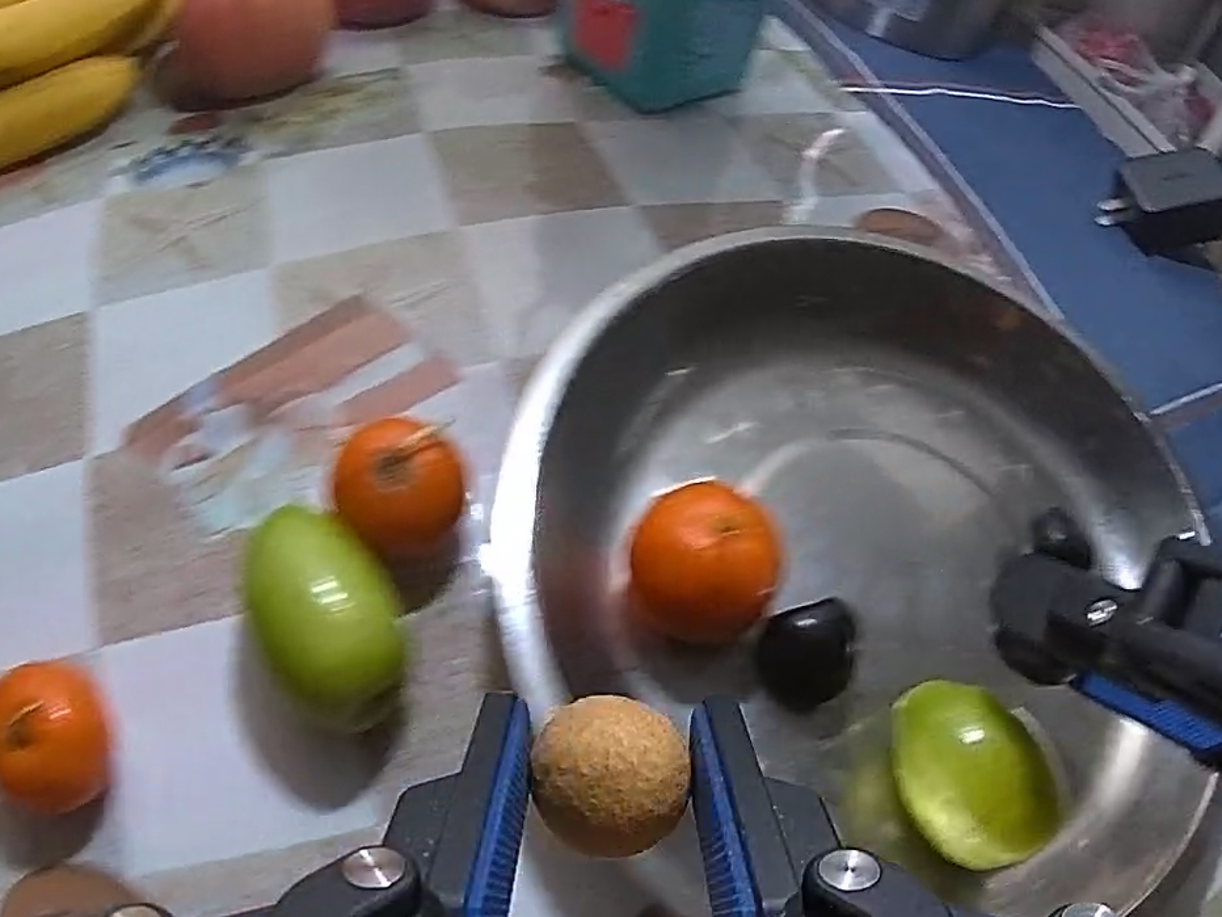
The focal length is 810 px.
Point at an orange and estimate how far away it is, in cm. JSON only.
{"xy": [706, 554], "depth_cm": 18.5}
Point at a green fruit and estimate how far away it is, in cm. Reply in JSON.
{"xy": [320, 601], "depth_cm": 16.5}
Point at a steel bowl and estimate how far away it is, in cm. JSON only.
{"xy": [896, 406], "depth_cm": 25.7}
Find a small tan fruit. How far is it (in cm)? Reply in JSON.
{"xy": [611, 761], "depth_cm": 11.4}
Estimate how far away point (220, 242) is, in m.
0.25
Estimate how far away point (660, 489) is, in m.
0.23
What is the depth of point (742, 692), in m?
0.20
